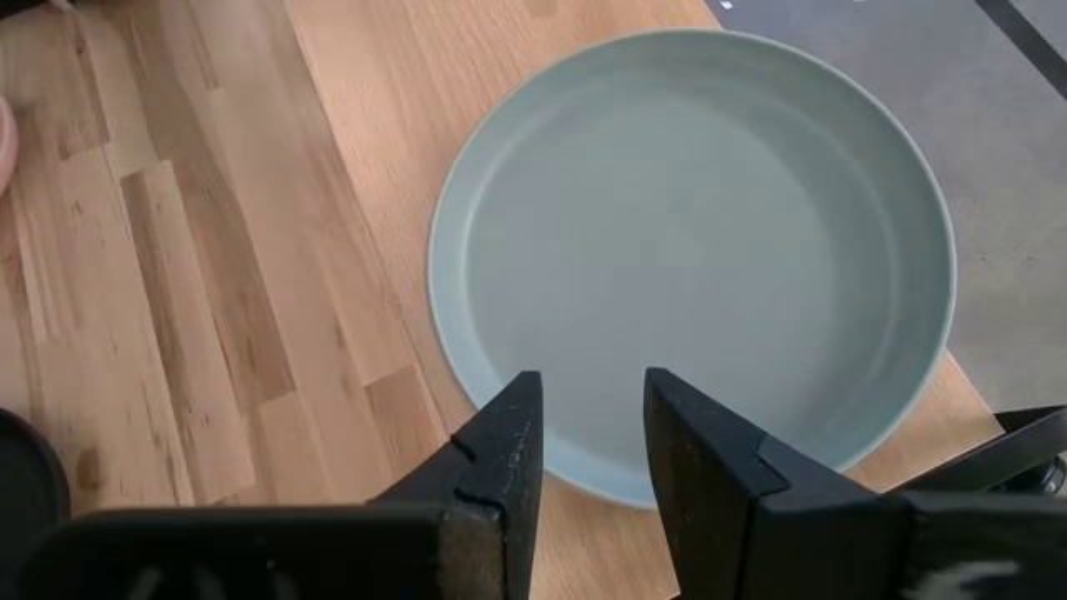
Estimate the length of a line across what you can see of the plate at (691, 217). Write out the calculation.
True size ≈ 19.0 cm
Edge pixels: (432, 311), (946, 212)
Size in pixels = √((946 - 432)² + (311 - 212)²) = 523 px
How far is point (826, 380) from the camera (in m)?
0.196
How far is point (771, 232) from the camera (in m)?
0.217
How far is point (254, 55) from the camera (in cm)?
46.8
